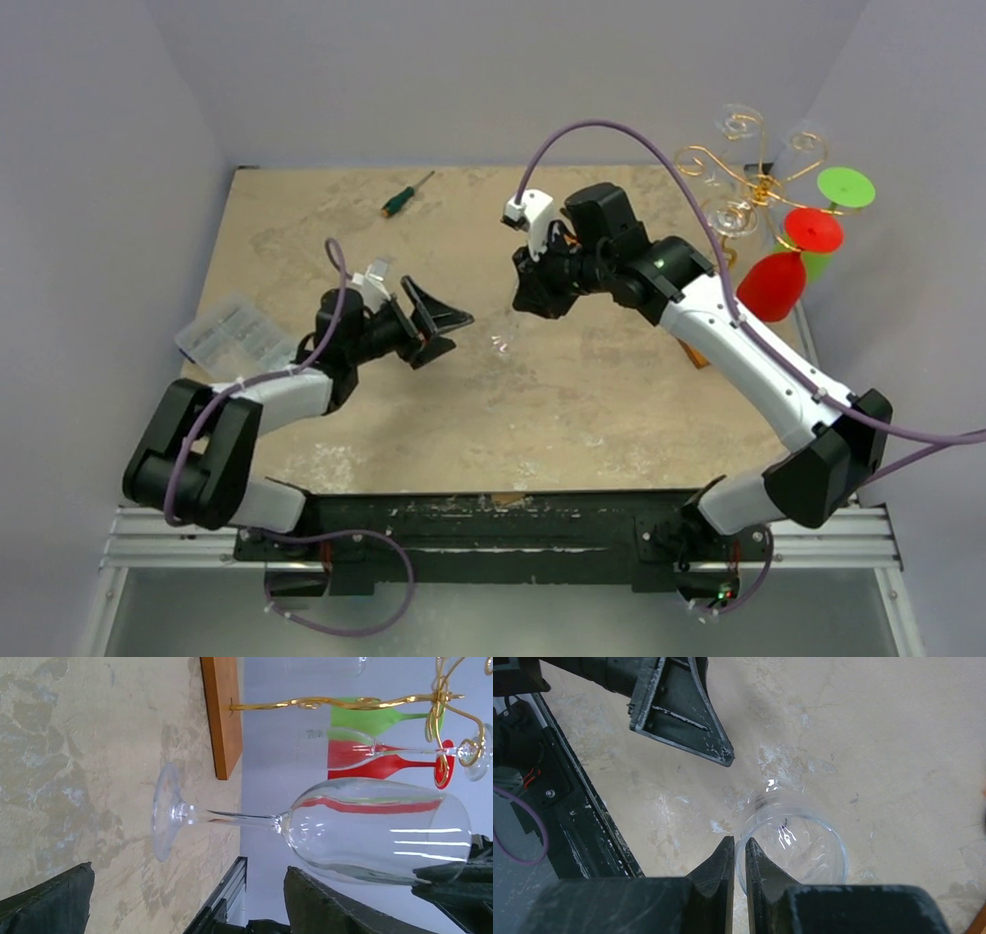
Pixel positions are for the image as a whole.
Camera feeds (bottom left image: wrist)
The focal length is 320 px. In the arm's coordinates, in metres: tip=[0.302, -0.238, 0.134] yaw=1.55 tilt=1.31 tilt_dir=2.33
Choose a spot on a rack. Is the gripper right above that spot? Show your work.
Rack: at (225, 708)
Spot straight below the gripper: (3, 852)
Offset right in the image ≈ 0.373 m
Offset up in the image ≈ 0.168 m
Image right, in the arm's axes = (cos(yaw), sin(yaw)) = (cos(1.55), sin(1.55)) = (0.021, 1.000)
Image up, in the arm's axes = (-sin(yaw), cos(yaw)) = (-1.000, 0.021)
Move = offset right × image right + offset up × image up = 0.373 × (0.021, 1.000) + 0.168 × (-1.000, 0.021) = (-0.160, 0.377) m
New position = tip + move = (0.302, -0.238) + (-0.160, 0.377) = (0.142, 0.139) m
Length of the move = √((-0.160)² + 0.377²) = 0.410 m
Lined up (within 0.02 m)? 0.410 ≥ 0.02, so no
